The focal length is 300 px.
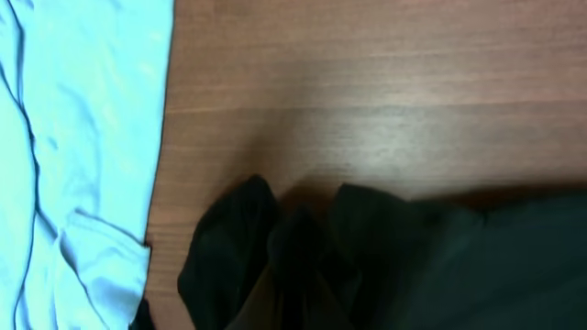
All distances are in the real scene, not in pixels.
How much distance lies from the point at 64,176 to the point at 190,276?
147 millimetres

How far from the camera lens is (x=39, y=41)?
10.05 inches

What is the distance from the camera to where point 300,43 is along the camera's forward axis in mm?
259

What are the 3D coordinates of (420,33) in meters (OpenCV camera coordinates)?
(0.106, -0.112, 0.249)

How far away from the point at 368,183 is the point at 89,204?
256 millimetres

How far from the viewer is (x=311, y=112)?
26.1cm

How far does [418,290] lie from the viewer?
25.2 cm

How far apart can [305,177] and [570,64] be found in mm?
235

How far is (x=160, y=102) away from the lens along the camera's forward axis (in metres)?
0.269

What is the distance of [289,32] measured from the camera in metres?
0.260

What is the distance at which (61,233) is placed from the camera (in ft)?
0.867

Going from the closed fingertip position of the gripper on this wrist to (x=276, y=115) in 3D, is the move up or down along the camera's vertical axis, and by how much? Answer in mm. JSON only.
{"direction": "up", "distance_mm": 79}

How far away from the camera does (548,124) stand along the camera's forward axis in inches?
9.58

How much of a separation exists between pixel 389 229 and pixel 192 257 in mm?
174

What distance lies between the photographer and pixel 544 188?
0.808ft

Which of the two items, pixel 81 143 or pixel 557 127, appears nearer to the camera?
pixel 557 127

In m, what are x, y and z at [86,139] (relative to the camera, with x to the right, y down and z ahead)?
(-0.190, -0.024, 0.269)

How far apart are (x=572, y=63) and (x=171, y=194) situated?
0.360 metres

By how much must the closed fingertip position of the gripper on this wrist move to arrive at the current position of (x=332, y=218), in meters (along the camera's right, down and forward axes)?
(0.034, 0.012, 0.163)

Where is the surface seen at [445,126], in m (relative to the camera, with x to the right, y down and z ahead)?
(0.128, -0.034, 0.251)

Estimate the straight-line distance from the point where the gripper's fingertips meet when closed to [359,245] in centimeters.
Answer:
17.0

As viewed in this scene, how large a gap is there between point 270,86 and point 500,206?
22.2cm

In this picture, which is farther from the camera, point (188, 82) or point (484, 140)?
point (188, 82)

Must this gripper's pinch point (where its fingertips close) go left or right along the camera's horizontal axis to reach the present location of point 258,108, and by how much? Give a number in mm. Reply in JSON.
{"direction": "left", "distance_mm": 31}
